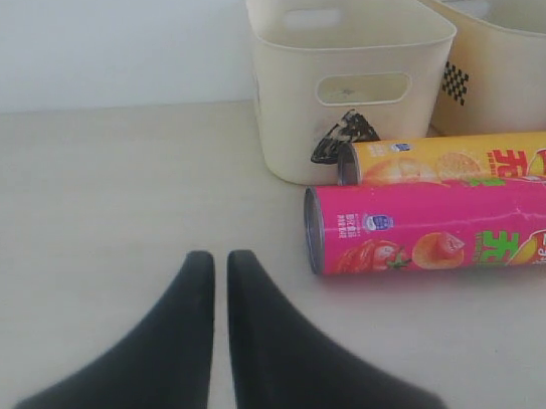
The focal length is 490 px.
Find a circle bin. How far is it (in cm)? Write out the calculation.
Position in the image: (350, 57)
Edges: (257, 90), (441, 75)
Size in the image = sqrt((441 - 257)**2 + (90 - 75)**2) = 185 px
Physical size ~ 16.1 cm
Depth = focal length * physical size / size in the image = 490 * 16.1 / 185 = 42.6 cm
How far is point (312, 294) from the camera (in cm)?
36.9
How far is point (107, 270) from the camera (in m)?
0.40
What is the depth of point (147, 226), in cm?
44.7
